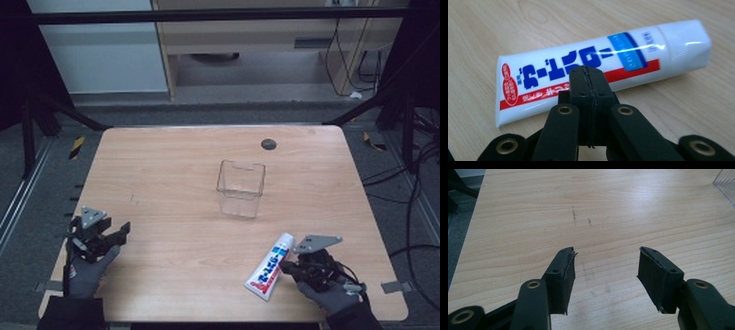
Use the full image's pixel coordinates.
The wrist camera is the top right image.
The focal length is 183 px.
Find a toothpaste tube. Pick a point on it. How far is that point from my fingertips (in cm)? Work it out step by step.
Where the fingertips would meet: at (583, 79), depth ≈ 11.2 cm
Toothpaste tube: at (625, 63), depth ≈ 12.1 cm
Ahead = object depth - fingertip depth = 12.1 - 11.2 = 0.9 cm
Right of the fingertips ≈ 2.9 cm
Down from the fingertips ≈ -1.0 cm
Straight-line distance = √(ahead² + right² + down²) = √(0.9² + 2.9² + (-1.0)²) = 3.2 cm
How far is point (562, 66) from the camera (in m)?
0.128
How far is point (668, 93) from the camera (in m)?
0.137
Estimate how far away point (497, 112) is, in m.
0.134
